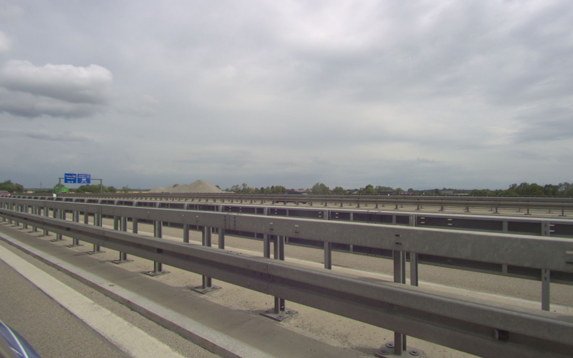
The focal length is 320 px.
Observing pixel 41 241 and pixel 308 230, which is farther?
pixel 308 230

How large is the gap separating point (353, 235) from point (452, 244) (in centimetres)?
287

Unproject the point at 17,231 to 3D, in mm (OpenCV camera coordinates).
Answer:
(-9634, 1822, 11181)

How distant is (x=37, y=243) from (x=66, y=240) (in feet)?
2.27

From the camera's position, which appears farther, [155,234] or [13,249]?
[155,234]

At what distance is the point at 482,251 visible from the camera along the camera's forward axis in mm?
7969

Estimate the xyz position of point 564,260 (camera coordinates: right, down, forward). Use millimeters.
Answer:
(5708, 1640, 6845)

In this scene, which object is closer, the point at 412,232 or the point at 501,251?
the point at 412,232

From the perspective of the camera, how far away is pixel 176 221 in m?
15.7

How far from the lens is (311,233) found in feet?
36.6

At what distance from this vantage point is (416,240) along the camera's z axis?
32.0 ft

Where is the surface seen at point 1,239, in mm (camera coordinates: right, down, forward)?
(-8579, 1773, 9368)

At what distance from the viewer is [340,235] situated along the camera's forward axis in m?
10.6

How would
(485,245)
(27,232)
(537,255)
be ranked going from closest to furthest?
(537,255) → (485,245) → (27,232)

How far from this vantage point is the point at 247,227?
521 inches

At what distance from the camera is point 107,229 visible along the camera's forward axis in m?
11.9

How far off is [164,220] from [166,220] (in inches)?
17.7

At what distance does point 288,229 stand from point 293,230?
0.82ft

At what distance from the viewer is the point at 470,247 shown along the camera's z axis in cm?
835

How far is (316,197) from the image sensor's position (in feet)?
81.2

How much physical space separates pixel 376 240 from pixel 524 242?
799 cm

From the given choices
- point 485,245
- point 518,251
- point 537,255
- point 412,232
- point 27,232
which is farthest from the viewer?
point 27,232

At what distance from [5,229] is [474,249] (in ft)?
51.0
